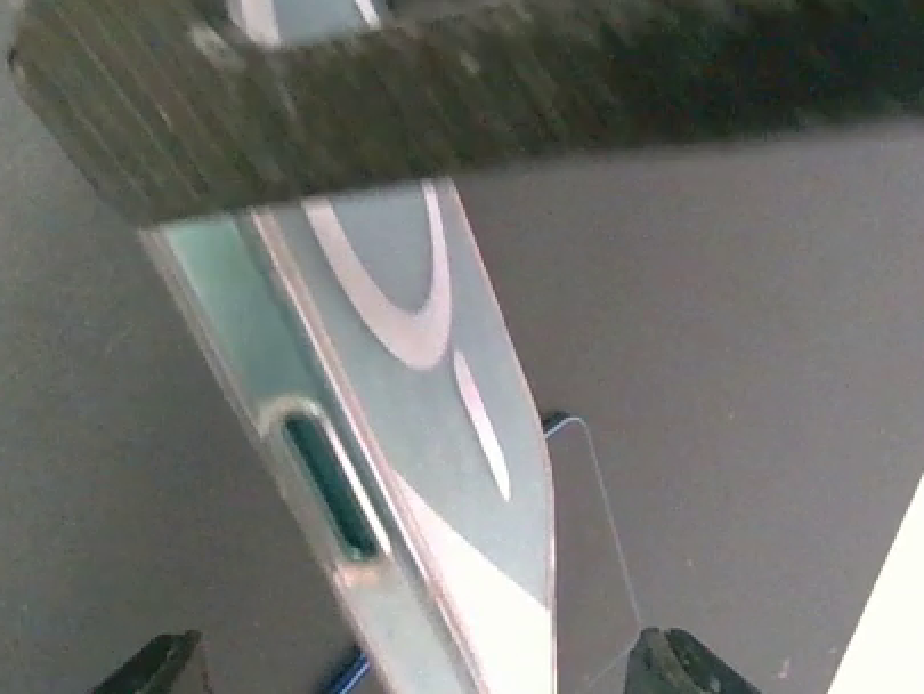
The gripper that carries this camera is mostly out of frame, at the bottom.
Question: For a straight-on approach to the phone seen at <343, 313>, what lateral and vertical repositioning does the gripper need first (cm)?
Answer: 0.8 cm to the left, 4.1 cm up.

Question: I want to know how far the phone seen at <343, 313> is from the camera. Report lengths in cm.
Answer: 7.9 cm.

